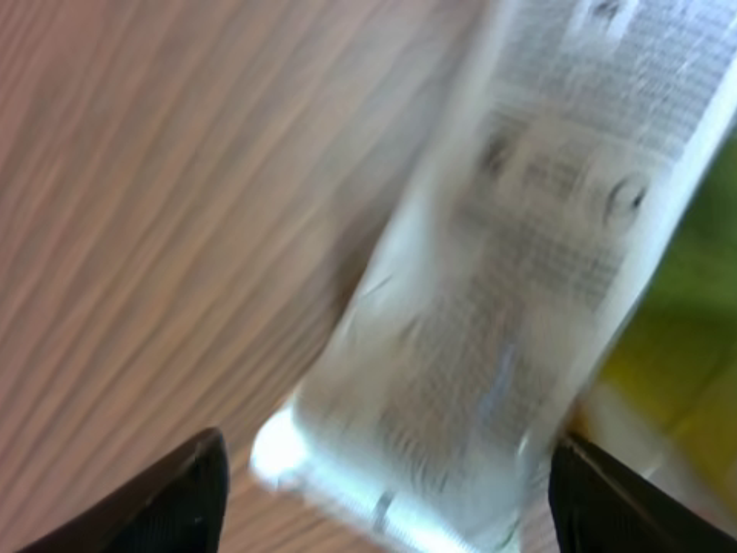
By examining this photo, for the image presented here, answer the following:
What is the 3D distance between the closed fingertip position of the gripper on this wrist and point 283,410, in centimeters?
7.6

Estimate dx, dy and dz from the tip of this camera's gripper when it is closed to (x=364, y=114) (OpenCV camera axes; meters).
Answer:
(-0.004, -0.078, 0.040)

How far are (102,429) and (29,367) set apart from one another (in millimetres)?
34

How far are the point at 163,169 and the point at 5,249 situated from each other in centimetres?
6.9

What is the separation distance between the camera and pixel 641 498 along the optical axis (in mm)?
65

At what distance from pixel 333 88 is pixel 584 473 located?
4.30 inches

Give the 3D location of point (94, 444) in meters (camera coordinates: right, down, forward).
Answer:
(-0.101, 0.062, 0.188)

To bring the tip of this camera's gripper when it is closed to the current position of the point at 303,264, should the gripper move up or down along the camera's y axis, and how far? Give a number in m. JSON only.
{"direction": "up", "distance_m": 0.038}

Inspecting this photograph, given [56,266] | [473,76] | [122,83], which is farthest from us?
[56,266]

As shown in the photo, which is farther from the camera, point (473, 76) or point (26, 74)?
point (26, 74)

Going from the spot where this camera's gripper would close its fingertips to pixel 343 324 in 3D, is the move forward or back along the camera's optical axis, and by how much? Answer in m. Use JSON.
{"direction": "forward", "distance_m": 0.057}

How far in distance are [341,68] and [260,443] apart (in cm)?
12.1

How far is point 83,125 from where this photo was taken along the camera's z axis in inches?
6.04

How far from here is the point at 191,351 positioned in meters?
0.167

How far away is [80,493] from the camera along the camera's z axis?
0.196 meters

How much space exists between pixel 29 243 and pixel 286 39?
0.111m

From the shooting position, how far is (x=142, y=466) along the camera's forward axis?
0.186 metres

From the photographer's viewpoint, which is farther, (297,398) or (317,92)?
(297,398)

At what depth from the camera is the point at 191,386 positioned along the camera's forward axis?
171 millimetres

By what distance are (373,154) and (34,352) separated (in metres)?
0.142

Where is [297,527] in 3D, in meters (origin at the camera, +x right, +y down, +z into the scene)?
(-0.025, 0.090, 0.178)

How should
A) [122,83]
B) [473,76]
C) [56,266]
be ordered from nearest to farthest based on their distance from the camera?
[473,76] → [122,83] → [56,266]

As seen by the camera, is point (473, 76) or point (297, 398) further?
point (297, 398)

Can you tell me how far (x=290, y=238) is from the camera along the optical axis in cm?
14.9

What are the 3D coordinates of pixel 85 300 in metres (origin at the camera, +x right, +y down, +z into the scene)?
(-0.095, 0.008, 0.171)

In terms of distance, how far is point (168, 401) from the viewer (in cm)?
17.5

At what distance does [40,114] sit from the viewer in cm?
15.6
